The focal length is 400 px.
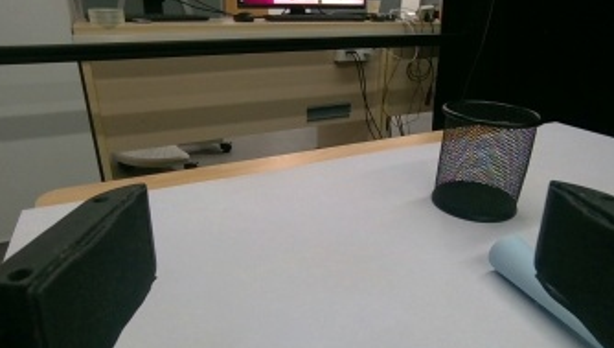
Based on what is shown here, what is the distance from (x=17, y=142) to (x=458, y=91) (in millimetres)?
1548

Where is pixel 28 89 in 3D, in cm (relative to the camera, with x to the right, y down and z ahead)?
(-84.3, -25.6, 118.8)

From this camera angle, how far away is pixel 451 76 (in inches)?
61.08

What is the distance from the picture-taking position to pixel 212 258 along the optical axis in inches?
12.59

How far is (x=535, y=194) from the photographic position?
1.438 feet

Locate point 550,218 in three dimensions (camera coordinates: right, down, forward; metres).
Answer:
(0.052, 0.009, 0.086)

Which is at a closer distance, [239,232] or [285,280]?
[285,280]

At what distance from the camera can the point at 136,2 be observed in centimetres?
180.1

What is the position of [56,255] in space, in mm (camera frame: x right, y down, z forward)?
(-39, 13, 61)

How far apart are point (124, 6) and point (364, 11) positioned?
46.44 inches

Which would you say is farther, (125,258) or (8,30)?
(8,30)

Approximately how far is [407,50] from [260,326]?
5.602 feet

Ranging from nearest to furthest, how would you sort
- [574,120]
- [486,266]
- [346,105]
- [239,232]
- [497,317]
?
1. [497,317]
2. [486,266]
3. [239,232]
4. [574,120]
5. [346,105]

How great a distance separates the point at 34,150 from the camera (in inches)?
49.12

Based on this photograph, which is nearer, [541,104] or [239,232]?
[239,232]

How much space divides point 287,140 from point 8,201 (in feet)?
4.93

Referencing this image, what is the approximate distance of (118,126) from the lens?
1377 millimetres

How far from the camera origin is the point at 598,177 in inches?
19.02

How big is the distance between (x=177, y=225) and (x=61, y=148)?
1146 mm

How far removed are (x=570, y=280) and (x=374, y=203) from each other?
0.33m

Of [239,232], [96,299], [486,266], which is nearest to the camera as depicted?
[96,299]

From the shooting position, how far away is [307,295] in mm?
280

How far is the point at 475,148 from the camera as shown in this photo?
0.36 metres
